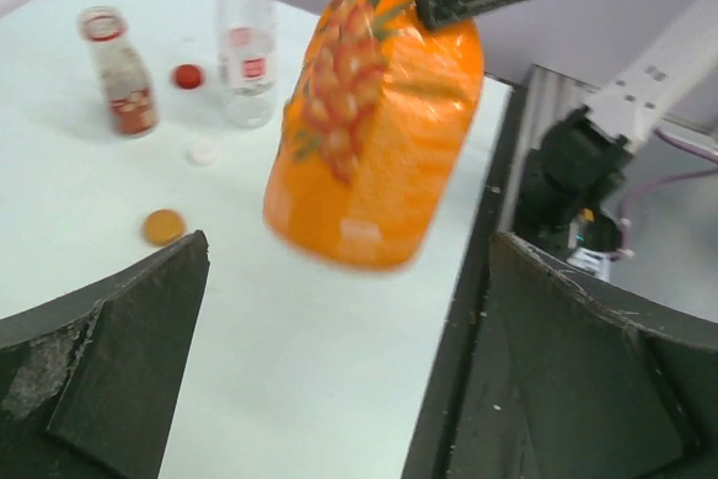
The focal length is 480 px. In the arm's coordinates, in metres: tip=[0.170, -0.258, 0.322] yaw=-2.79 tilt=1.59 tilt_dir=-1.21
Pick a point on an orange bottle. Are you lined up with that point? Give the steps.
Orange bottle: pixel (380, 108)
Spot straight below the gripper: (296, 462)
Offset right in the image ~ 0.006 m
Offset up in the image ~ 0.028 m
Image right, in the arm's axes = (cos(yaw), sin(yaw)) = (cos(-2.79), sin(-2.79)) = (-0.939, -0.344)
Image up, in the arm's axes = (-sin(yaw), cos(yaw)) = (0.344, -0.939)
Move = offset right * image right + offset up * image up = 0.006 * (-0.939, -0.344) + 0.028 * (0.344, -0.939) = (0.004, -0.028) m
Goal = tip + move = (0.170, -0.258) + (0.004, -0.028) = (0.174, -0.286) m
Length of the move = sqrt(0.004**2 + (-0.028)**2) = 0.028 m
Lined up (within 0.02 m)? 0.028 >= 0.02, so no
